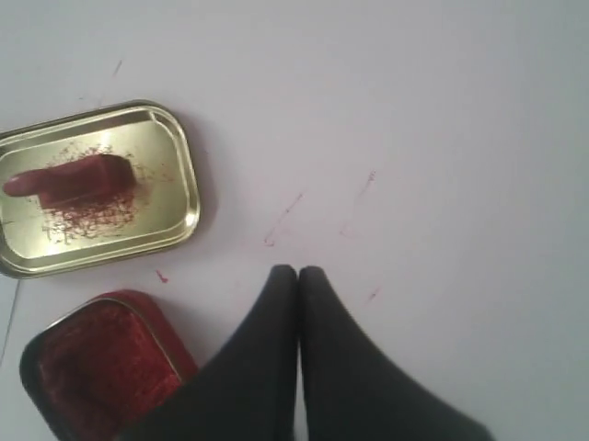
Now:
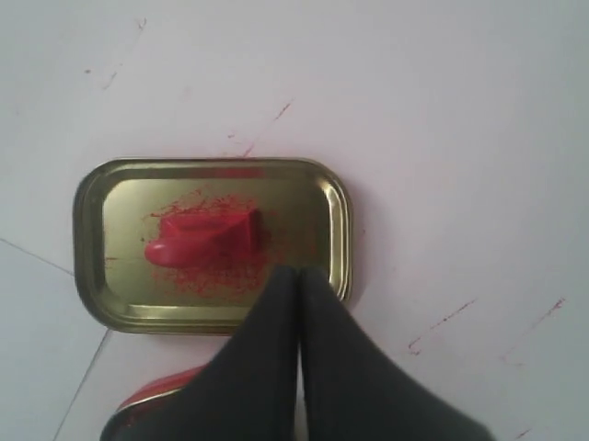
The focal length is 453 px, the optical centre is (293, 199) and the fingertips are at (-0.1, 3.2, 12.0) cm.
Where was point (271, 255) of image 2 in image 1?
[137, 191]
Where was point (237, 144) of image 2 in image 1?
[88, 103]
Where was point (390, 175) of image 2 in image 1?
[217, 103]
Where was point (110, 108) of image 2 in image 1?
out of view
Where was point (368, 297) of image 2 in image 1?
[222, 211]
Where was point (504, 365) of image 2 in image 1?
[343, 237]
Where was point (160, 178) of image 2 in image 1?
[32, 145]
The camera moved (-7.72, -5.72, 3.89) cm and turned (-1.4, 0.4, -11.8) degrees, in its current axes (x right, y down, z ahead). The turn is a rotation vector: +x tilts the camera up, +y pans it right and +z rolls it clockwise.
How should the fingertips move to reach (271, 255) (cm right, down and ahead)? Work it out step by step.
Match in image 1: (137, 191)
Lens distortion: small
With the camera's turn undone = (137, 191) rotated by (1.4, -0.4, 11.8) degrees = (139, 148)
Shift in x = 139 - 271 = -132 px
Pixels from centre = 139 - 293 = -154 px
Depth = (focal length * move right - pixels from centre * move ahead) / shift = (453 * (-7.72) - (-154) * 3.89) / (-132) = (-3497.16 - (-599.06)) / (-132) = -2898.1 / (-132) = 22.0 cm
Right of the camera = (x - centre x) * depth / focal length = (271 - 293) * 22.0 / 453 = -1.1 cm
Down from the camera = (y - centre y) * depth / focal length = (255 - 199) * 22.0 / 453 = 2.7 cm
From the fingertips = (right, down, depth) - fingertips = (-1.1, 2.7, 22.0) - (-0.1, 3.2, 12.0) = (-1.0, -0.5, 10.0) cm
Between the fingers? no
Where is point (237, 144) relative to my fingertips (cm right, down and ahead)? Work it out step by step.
Match in image 1: (88, 103)
Lens distortion: small
With the camera's turn undone = (88, 103) rotated by (1.4, -0.4, 11.8) degrees = (108, 50)
Shift in x = 108 - 237 = -129 px
Pixels from centre = 108 - 293 = -185 px
Depth = (focal length * move right - pixels from centre * move ahead) / shift = (453 * (-7.72) - (-185) * 3.89) / (-129) = (-3497.16 - (-719.65)) / (-129) = -2777.51 / (-129) = 21.5 cm
Right of the camera = (x - centre x) * depth / focal length = (237 - 293) * 21.5 / 453 = -2.7 cm
Down from the camera = (y - centre y) * depth / focal length = (144 - 199) * 21.5 / 453 = -2.6 cm
From the fingertips = (right, down, depth) - fingertips = (-2.7, -2.6, 21.5) - (-0.1, 3.2, 12.0) = (-2.6, -5.8, 9.5) cm
Between the fingers? no
